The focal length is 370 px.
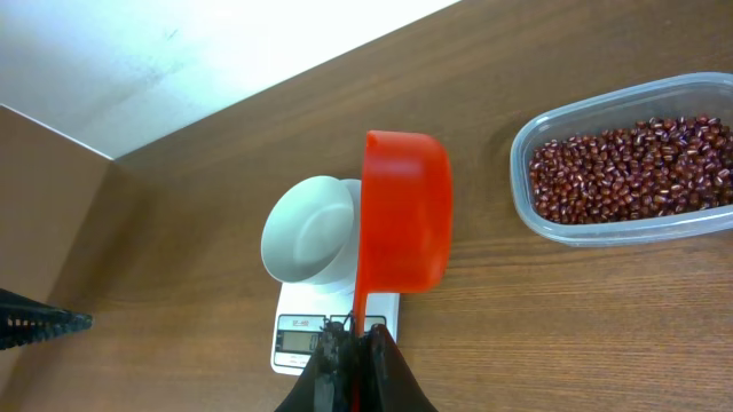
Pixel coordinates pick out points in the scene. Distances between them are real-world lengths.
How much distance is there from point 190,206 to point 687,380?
70.9cm

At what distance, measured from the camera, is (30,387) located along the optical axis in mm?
703

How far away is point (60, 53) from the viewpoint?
0.704 meters

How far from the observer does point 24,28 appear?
26.02 inches

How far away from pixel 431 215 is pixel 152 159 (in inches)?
37.08

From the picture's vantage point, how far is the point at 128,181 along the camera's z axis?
892 millimetres

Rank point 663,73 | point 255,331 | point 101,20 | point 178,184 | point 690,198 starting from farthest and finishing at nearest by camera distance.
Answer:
point 178,184, point 101,20, point 255,331, point 663,73, point 690,198

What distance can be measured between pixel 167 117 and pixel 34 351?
55.9 cm

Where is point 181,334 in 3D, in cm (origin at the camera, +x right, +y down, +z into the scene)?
(-26.7, 19.0, 54.3)

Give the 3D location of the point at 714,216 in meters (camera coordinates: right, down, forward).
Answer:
(0.211, 0.007, 0.222)

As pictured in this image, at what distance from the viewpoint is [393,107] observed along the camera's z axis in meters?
0.526

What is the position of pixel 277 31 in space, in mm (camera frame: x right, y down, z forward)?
(-144, -294, 624)

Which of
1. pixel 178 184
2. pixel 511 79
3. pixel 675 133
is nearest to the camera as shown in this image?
pixel 675 133

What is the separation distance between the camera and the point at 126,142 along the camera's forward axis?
0.943 meters

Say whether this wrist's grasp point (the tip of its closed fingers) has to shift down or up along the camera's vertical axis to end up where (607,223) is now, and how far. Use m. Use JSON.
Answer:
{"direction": "up", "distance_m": 0.023}

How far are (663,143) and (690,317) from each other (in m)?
0.129

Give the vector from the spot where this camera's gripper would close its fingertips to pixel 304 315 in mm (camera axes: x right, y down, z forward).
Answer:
(-66, 88, 321)

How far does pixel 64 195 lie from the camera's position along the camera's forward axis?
0.911 meters

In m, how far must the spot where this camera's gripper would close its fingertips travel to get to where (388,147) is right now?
0.051

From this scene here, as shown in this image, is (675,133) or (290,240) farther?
(290,240)

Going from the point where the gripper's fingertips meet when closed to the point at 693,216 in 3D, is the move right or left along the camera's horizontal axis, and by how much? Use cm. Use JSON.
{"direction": "right", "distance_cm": 20.4}

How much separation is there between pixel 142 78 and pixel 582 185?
80.1 centimetres

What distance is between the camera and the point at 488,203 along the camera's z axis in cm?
38.5

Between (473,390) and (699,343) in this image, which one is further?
(473,390)

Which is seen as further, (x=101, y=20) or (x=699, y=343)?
(x=101, y=20)

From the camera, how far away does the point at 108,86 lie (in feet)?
2.528

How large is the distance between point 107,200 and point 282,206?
0.726 metres
